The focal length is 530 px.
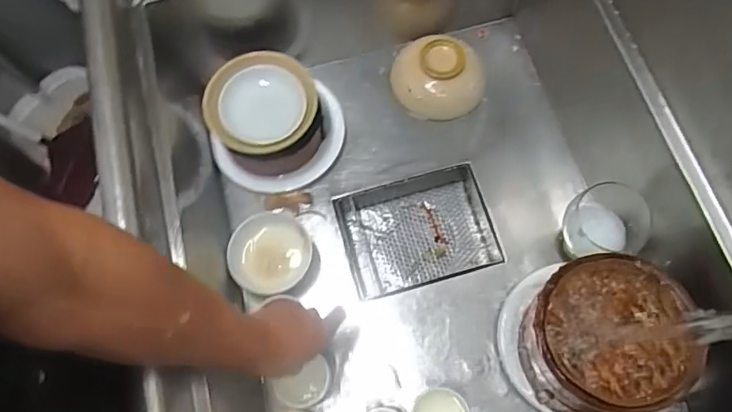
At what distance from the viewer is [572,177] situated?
0.799 m

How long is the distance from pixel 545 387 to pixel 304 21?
1.995 feet

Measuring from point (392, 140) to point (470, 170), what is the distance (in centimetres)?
12.5

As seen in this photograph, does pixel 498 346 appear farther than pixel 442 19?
No

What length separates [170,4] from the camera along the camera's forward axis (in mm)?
632

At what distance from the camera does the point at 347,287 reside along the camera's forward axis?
72.9cm

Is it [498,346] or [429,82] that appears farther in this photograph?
[429,82]

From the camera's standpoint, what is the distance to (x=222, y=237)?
26.94 inches

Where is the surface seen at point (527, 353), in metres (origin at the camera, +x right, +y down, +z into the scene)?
(0.188, 0.172, 0.607)

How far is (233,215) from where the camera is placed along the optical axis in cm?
74.7

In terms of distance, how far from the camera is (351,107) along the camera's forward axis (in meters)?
0.816

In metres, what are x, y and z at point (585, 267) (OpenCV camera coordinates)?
(0.239, 0.067, 0.566)

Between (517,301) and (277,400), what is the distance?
1.052 feet

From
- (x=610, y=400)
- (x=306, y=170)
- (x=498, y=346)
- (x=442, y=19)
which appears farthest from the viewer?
(x=442, y=19)

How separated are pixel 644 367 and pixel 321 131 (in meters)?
0.504

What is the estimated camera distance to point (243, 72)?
72.0 cm

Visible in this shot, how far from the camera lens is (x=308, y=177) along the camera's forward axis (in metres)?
0.760

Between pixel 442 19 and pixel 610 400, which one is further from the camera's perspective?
pixel 442 19

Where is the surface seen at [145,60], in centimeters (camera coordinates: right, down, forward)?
(-25.5, -16.8, 62.5)

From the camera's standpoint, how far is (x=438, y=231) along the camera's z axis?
2.605ft

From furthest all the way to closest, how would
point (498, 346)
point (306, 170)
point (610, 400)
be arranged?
1. point (306, 170)
2. point (498, 346)
3. point (610, 400)

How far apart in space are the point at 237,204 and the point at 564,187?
0.494 metres

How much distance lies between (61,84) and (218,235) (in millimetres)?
1019
